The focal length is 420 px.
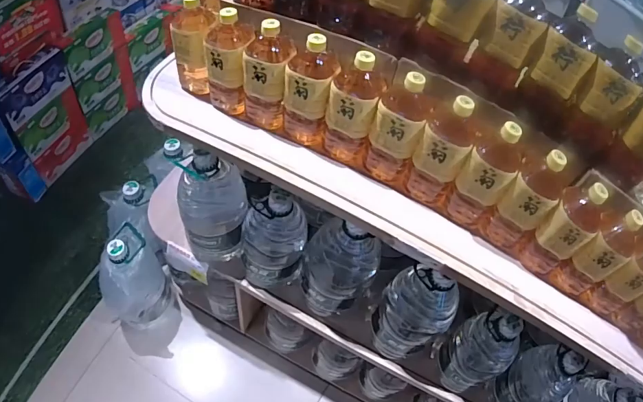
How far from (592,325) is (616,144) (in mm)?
345

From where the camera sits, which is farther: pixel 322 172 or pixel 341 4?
pixel 322 172

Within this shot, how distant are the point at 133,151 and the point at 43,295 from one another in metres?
0.84

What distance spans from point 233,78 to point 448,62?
375 millimetres

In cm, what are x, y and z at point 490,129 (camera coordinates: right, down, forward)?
(27.0, -12.2, 64.0)

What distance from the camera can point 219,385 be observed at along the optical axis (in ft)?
4.54

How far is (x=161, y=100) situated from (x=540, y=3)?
729 mm

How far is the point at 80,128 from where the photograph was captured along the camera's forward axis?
1.85 metres

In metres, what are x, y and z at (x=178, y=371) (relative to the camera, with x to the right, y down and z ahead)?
(-0.523, 0.609, 1.385)

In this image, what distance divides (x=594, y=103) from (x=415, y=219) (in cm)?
36.9

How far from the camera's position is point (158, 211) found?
45.21 inches

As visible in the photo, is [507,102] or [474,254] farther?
[474,254]

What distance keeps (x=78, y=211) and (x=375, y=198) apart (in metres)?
1.65

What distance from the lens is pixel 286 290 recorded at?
3.485ft

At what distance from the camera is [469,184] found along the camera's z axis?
2.216ft

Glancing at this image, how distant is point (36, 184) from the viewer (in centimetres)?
165.1

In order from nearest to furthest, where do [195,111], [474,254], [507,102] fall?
[507,102] → [474,254] → [195,111]

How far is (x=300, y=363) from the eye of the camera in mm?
1357

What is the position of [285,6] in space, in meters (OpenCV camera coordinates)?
(-0.058, -0.346, 0.687)

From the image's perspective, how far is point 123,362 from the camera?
1381 mm

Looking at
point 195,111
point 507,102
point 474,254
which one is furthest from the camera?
point 195,111

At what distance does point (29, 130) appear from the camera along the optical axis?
1541 mm

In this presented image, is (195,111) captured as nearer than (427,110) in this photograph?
No
